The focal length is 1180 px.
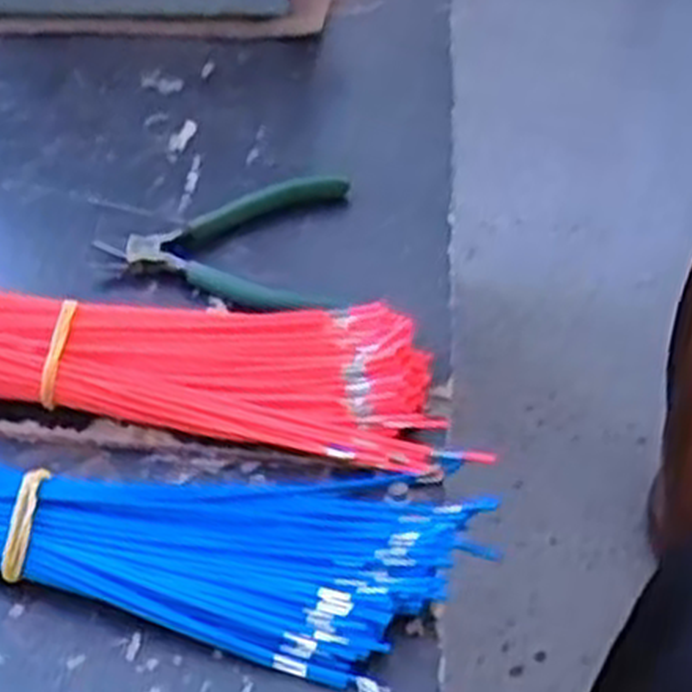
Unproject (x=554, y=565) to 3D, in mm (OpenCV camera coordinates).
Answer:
(199, 213, 1171)

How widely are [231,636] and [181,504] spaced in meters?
0.063

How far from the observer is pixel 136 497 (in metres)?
0.465

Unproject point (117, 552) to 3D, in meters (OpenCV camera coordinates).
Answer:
(-0.087, 0.079, 0.440)

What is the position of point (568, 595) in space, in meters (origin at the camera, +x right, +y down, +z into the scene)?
(0.209, 0.238, 1.154)

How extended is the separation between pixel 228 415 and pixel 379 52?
0.406 m

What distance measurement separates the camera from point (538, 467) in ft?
4.142

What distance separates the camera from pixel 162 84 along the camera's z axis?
79.6 centimetres

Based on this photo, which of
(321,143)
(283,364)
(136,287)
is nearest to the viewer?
(283,364)

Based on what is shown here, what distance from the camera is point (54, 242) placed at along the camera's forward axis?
0.647 meters

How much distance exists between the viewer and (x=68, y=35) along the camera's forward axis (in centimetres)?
85.1

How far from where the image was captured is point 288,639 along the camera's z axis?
1.376 ft

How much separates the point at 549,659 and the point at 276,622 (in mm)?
732

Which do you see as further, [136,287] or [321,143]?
[321,143]

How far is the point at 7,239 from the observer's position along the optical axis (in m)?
0.650

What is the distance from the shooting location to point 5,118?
76.2 centimetres

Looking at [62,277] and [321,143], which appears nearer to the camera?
[62,277]

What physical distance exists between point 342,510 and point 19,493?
0.128m

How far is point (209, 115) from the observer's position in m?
0.755

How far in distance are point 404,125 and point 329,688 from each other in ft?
1.363

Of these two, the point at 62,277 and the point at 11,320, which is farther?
the point at 62,277

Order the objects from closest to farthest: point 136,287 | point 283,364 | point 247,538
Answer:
1. point 247,538
2. point 283,364
3. point 136,287

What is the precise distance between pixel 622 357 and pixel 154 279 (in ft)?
2.932
